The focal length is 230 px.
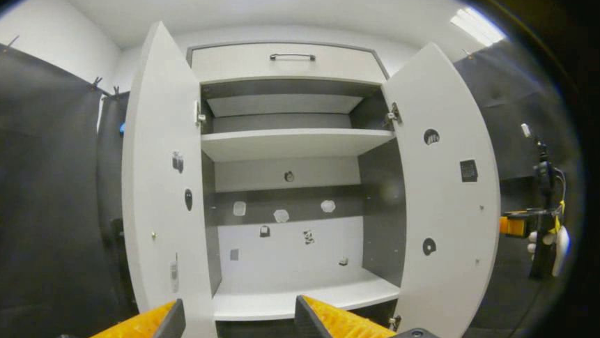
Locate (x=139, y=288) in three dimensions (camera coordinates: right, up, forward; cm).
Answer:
(-13.8, -11.9, 13.2)

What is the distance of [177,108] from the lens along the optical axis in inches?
11.41

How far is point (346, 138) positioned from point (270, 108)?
26.7 centimetres

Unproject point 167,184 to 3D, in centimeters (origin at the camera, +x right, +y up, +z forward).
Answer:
(-15.6, -1.7, 23.1)

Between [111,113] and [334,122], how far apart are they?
1019 mm

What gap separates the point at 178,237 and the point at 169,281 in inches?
2.76

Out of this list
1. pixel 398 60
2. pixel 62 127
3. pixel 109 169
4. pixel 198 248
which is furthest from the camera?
pixel 398 60

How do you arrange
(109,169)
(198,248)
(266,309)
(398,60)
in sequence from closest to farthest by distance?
(198,248)
(266,309)
(109,169)
(398,60)

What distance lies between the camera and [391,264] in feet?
1.692

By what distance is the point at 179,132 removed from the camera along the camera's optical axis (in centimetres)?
29.1

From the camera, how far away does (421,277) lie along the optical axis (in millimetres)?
374

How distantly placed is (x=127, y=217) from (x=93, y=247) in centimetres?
83.8

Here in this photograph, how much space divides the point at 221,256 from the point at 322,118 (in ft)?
2.034

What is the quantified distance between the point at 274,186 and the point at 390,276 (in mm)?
465

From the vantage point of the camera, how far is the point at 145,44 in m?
0.189

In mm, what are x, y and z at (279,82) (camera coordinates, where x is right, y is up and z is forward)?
(-38, 239, 507)

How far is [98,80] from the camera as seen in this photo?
67.7 centimetres

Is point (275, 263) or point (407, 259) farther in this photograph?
point (275, 263)

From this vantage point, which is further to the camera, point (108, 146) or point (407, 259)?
point (108, 146)

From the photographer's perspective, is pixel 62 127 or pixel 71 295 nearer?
pixel 71 295

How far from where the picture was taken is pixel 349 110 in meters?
0.735

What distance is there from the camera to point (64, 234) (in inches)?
16.61

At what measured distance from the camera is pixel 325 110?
28.61 inches
